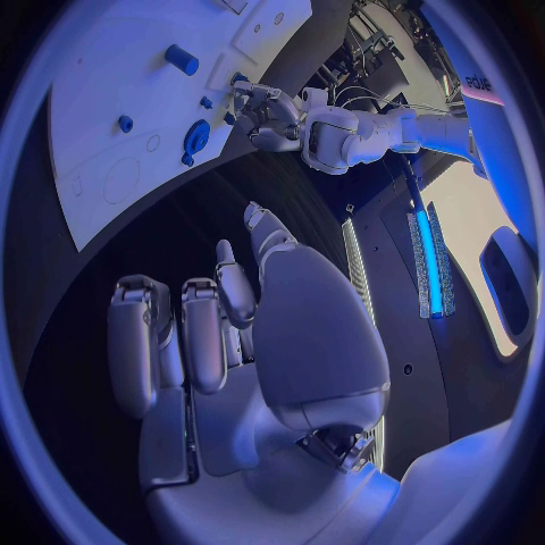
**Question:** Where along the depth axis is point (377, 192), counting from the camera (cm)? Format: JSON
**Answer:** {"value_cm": 237.5}

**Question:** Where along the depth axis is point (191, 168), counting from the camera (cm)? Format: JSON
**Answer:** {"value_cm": 32.6}

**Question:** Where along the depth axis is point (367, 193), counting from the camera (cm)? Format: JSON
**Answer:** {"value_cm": 245.6}

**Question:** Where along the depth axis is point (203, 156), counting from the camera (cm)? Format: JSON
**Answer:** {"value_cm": 32.5}

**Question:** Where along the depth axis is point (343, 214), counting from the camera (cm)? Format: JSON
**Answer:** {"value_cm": 268.9}

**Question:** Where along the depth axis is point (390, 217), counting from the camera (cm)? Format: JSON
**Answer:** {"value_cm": 184.0}

